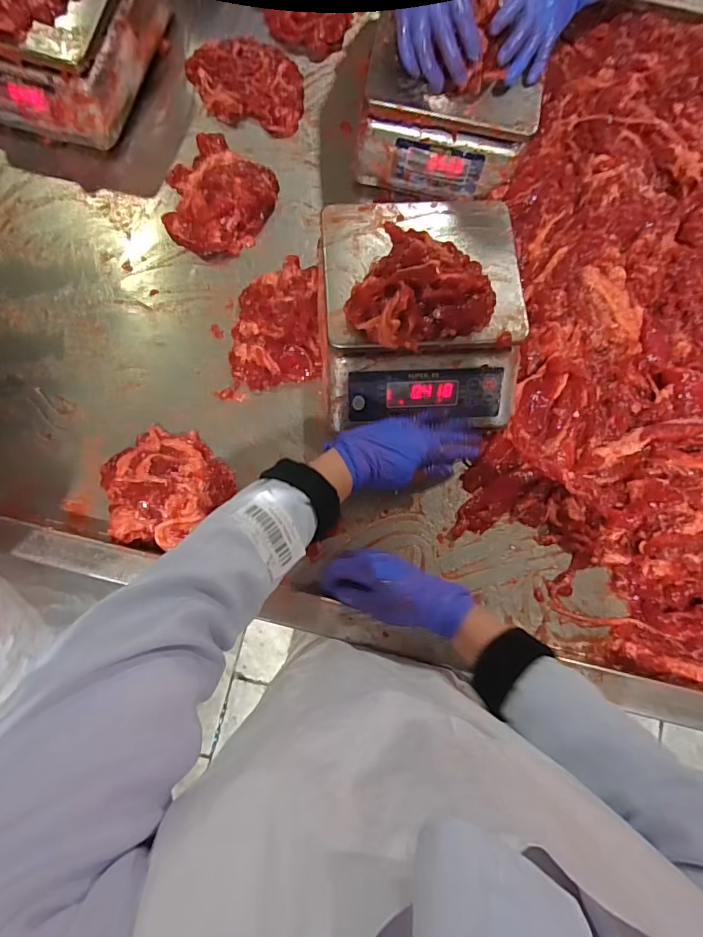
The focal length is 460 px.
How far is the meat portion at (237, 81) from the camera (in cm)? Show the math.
Opposite edges: (187, 80), (303, 80)
Physical span ≈ 17.2 cm
Span in the image = 303 - 187 = 116 px
Depth = focal length * physical span / span in the image = 460 * 17.2 / 116 = 68.2 cm
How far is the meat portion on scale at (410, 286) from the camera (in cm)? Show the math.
Opposite edges: (370, 268), (487, 325)
Physical span ≈ 13.9 cm
Span in the image = sqrt((487 - 370)^2 + (325 - 268)^2) = 130 px
Depth = focal length * physical span / span in the image = 460 * 13.9 / 130 = 49.2 cm
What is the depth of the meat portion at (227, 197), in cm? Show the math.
Opposite edges: (249, 159), (184, 248)
Physical span ≈ 15.5 cm
Span in the image = sqrt((249 - 184)^2 + (248 - 159)^2) = 110 px
Depth = focal length * physical span / span in the image = 460 * 15.5 / 110 = 64.8 cm
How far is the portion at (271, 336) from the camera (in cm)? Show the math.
Opposite edges: (288, 256), (288, 384)
Physical span ≈ 16.7 cm
Span in the image = 384 - 256 = 128 px
Depth = focal length * physical span / span in the image = 460 * 16.7 / 128 = 60.0 cm
